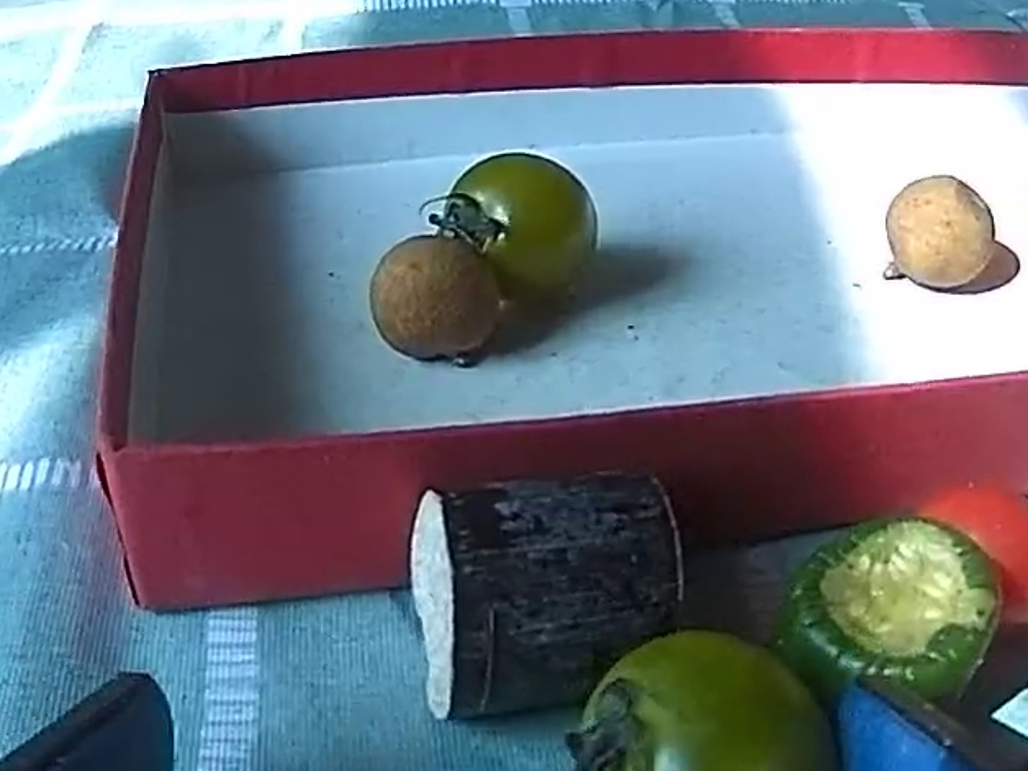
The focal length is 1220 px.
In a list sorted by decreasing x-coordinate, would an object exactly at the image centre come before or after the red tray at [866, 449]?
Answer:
after
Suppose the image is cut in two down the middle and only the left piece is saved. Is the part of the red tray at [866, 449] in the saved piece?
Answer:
no
